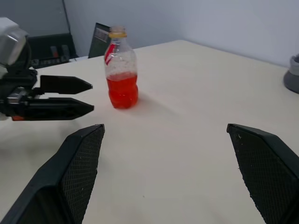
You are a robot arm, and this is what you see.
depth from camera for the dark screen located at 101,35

Maybe 967 mm.

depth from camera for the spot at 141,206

Maybe 210 mm.

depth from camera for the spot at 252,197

Maybe 79 mm.

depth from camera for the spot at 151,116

Maybe 360 mm.

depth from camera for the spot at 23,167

Maybe 256 mm.

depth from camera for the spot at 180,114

Maybe 360 mm.

